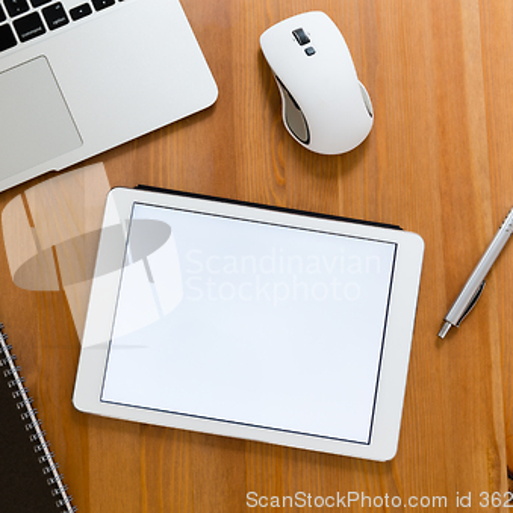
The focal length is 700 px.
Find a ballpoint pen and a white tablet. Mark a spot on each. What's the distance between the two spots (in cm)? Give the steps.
Ballpoint pen: pixel (485, 265), depth ≈ 53.7 cm
White tablet: pixel (251, 323), depth ≈ 52.5 cm
Gap in the image plane ≈ 18.5 cm
Depth gap = 53.7 − 52.5 = 1.2 cm
Total distance = √(gap in the image plane² + depth gap²) = √(18.5² + 1.2²) = 18.5 cm
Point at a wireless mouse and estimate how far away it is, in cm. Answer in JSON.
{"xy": [318, 83], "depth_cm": 50.5}
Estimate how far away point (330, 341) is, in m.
0.53
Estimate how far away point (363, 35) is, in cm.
55.1
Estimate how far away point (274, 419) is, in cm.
52.3
